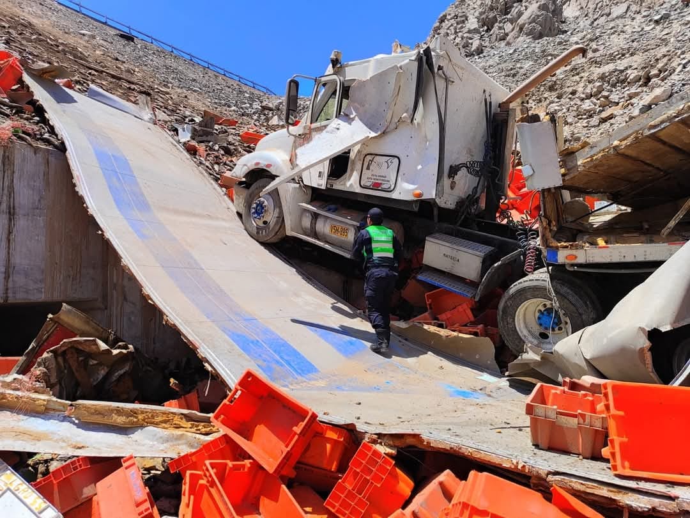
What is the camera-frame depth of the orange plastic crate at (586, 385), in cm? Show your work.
Edge pixels: (562, 381), (602, 386)
Actual size across the line of sight ≈ 23.9 cm
Apparent size = sqrt((602 - 562)^2 + (386 - 381)^2) = 40 px
Focal length ≈ 460 px
Depth = focal length * actual size / apparent size = 460 * 23.9 / 40 = 274.9 cm
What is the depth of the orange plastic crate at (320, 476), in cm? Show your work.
Edge pixels: (294, 468), (340, 478)
Actual size across the line of sight ≈ 27.5 cm
Apparent size = sqrt((340 - 294)^2 + (478 - 468)^2) = 47 px
Depth = focal length * actual size / apparent size = 460 * 27.5 / 47 = 269.1 cm
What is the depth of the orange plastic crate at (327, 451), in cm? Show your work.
Edge pixels: (308, 443), (352, 455)
Actual size across the line of sight ≈ 25.9 cm
Apparent size = sqrt((352 - 308)^2 + (455 - 443)^2) = 46 px
Depth = focal length * actual size / apparent size = 460 * 25.9 / 46 = 259.0 cm
